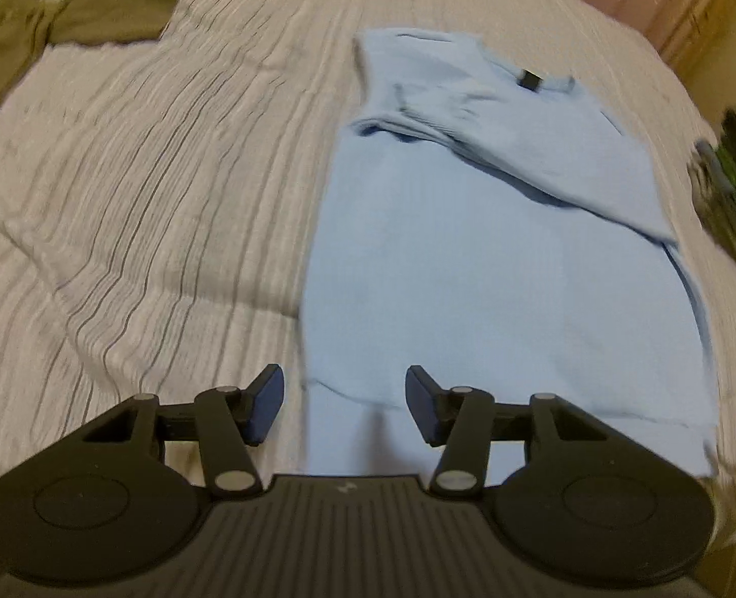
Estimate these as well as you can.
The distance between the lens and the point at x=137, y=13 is 10.7 inches.
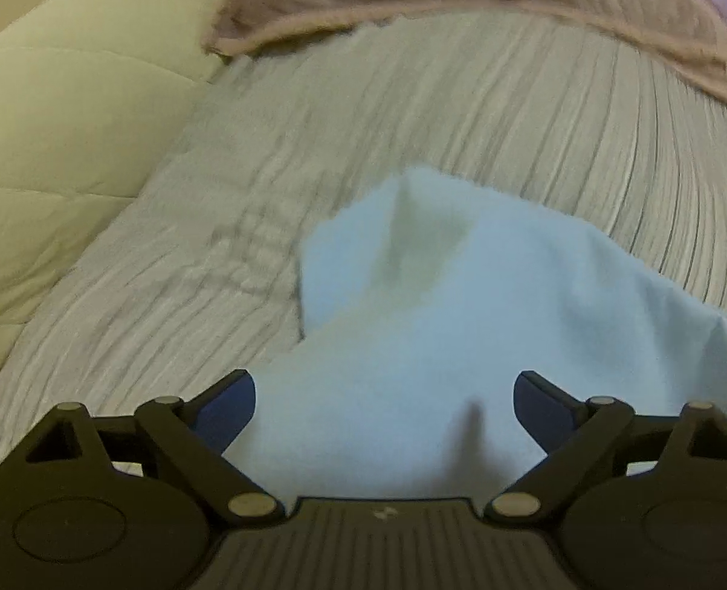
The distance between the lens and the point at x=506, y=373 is 8.1 inches.
